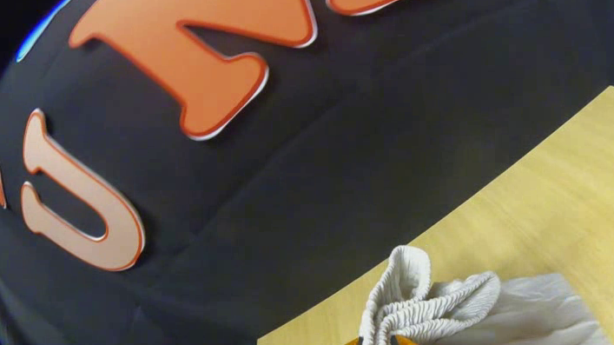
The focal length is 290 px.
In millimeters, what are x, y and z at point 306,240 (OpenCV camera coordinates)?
(-4, 132, 471)

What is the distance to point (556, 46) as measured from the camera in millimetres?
302

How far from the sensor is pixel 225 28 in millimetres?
280

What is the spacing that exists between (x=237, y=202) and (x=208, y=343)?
0.500 m

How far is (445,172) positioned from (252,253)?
375mm

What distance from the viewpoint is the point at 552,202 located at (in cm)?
30.2

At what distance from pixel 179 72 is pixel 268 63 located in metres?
0.114

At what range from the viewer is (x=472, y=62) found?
33.0 centimetres

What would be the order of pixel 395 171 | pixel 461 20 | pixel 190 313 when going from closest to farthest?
1. pixel 461 20
2. pixel 395 171
3. pixel 190 313

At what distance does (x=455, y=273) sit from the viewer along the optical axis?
355mm

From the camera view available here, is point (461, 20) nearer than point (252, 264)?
Yes

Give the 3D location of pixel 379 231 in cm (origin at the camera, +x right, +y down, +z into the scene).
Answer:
(12.9, 11.9, 47.1)

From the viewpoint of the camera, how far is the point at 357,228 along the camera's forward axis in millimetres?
465

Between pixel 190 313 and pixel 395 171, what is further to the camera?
pixel 190 313

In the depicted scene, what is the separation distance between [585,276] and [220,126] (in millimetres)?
507

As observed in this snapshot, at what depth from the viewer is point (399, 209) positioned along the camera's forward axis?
1.485 feet

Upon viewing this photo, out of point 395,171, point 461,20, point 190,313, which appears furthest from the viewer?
point 190,313

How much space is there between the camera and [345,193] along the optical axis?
0.428 meters

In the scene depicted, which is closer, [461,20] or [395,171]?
[461,20]

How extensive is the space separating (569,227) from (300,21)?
464 mm

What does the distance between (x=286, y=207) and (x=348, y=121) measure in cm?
17.6

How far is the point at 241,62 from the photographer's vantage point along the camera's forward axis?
30.6 cm

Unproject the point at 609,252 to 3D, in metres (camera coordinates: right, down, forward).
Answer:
(0.364, 0.092, 0.171)
